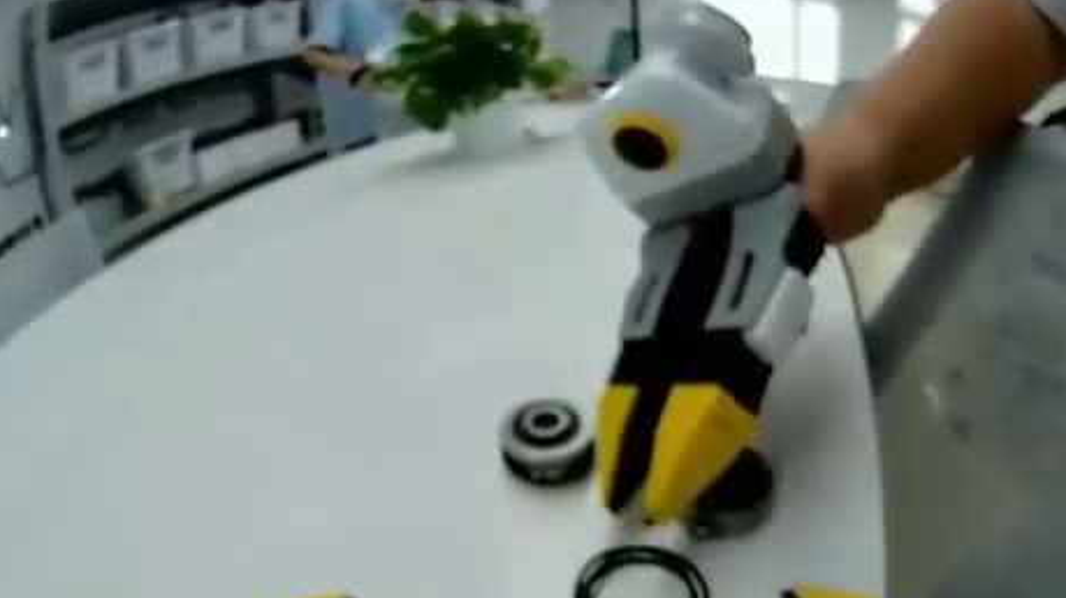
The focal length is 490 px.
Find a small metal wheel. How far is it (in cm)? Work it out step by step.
Position in the image: (545, 441)
Opposite edges: (546, 399), (546, 485)
Size in the image = 485 - 399 = 86 px
Actual size: about 4.0 cm
Distance from the camera = focal length * actual size / size in the image = 490 * 4.0 / 86 = 22.8 cm
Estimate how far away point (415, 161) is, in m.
0.931
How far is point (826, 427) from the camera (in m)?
0.228
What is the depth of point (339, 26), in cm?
136.5
